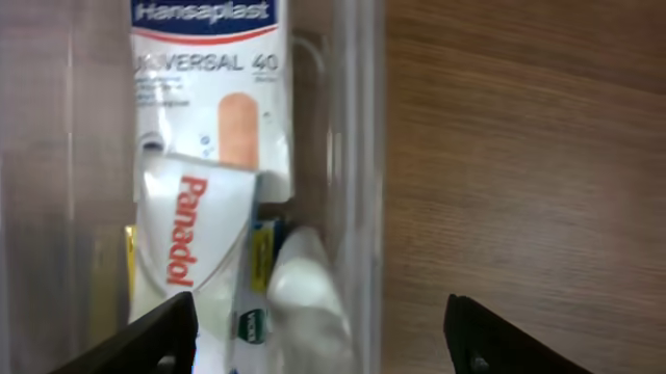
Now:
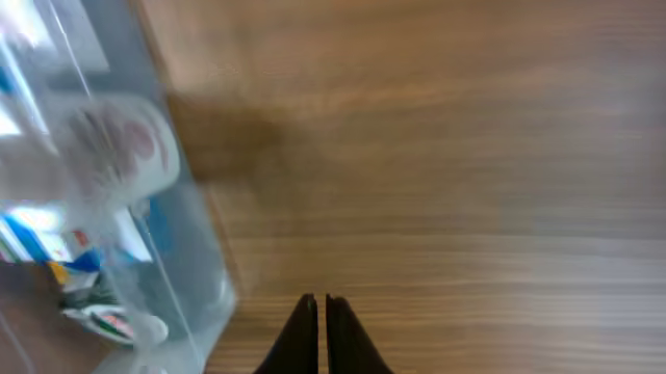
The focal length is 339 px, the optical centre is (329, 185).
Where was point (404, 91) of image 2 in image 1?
[544, 289]
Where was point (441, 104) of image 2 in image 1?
[570, 306]
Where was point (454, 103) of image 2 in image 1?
[580, 308]
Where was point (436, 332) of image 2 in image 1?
out of view
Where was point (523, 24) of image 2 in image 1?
[640, 262]
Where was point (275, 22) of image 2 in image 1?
[457, 204]
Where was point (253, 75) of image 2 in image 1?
[423, 241]
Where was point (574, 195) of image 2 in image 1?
out of view
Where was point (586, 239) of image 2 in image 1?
out of view
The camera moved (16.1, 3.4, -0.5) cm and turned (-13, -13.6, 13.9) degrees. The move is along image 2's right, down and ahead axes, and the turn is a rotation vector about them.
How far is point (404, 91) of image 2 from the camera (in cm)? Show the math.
Match in image 1: (544, 289)
Lens distortion: small
With the camera's turn undone = (544, 289) rotated by (13, 13.6, -13.9) degrees = (684, 148)
Shift in x = 684 - 404 = 280 px
Pixels from centre = 684 - 329 = 355 px
Depth = (focal length * move right - pixels from centre * move ahead) / shift = (339 * 16.1 - 355 * (-0.5)) / 280 = (5457.9 - (-177.5)) / 280 = 5635.4 / 280 = 20.1 cm
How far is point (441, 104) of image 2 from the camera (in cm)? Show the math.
Match in image 1: (570, 306)
Lens distortion: small
With the camera's turn undone = (570, 306) rotated by (13, 13.6, -13.9) degrees = (723, 160)
Shift in x = 723 - 441 = 282 px
Pixels from centre = 723 - 329 = 394 px
Depth = (focal length * move right - pixels from centre * move ahead) / shift = (339 * 16.1 - 394 * (-0.5)) / 282 = (5457.9 - (-197)) / 282 = 5654.9 / 282 = 20.1 cm
